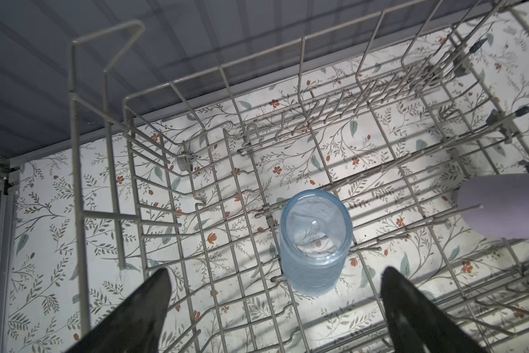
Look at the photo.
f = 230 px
If a vertical line is drawn on the image halfway between the blue cup at pixel (x=316, y=234) and the lavender tumbler at pixel (x=509, y=216), is the blue cup at pixel (x=316, y=234) to its left or right?
Answer: left
Suppose a hand presses on the camera-view left side of the lavender tumbler at pixel (x=509, y=216) and shoves it sideways; will the lavender tumbler at pixel (x=509, y=216) go toward the gripper or away from the gripper?
Answer: away from the gripper
